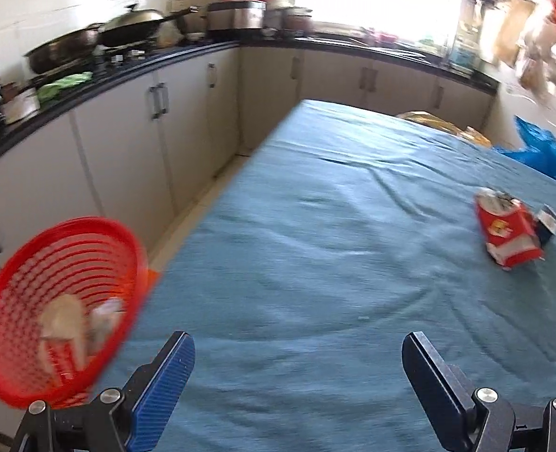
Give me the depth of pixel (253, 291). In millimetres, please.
210

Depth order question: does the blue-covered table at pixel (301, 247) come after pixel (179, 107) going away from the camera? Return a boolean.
false

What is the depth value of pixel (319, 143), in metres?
0.412

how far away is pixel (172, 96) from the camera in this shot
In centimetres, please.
103.2

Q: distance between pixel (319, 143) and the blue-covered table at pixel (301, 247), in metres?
0.220

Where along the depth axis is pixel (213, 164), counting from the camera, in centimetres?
154.5

